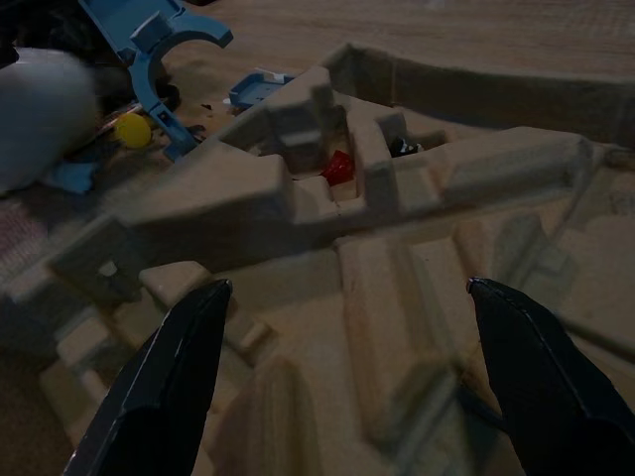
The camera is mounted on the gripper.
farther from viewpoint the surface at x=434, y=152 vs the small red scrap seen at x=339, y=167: small red scrap seen at x=339, y=167
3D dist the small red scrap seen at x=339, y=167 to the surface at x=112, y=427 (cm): 20
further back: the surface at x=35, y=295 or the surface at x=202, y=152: surface at x=202, y=152
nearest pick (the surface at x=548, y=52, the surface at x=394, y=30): surface at x=548, y=52
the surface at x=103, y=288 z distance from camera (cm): 20
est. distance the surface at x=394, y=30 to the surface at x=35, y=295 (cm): 41
